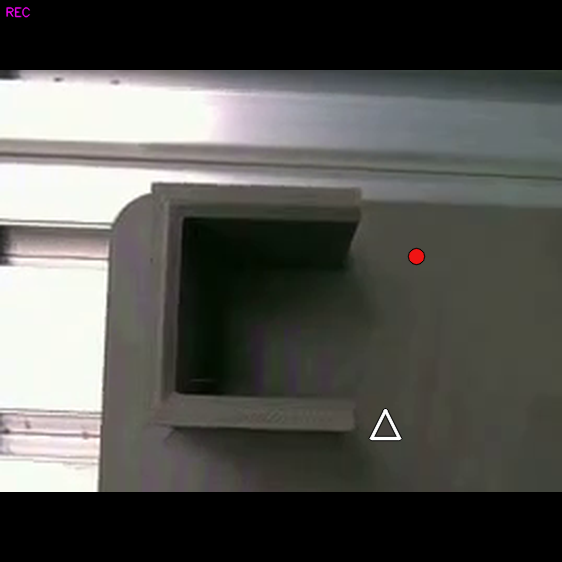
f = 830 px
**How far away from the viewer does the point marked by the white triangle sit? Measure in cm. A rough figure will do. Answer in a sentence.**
From the viewpoint of this photo, the point marked by the white triangle is 17 centimeters away.

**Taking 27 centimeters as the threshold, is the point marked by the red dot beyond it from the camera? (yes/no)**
No.

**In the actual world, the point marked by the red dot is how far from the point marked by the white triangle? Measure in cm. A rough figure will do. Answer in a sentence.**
A string stretched from the point marked by the red dot to the point marked by the white triangle would measure 3 centimeters.

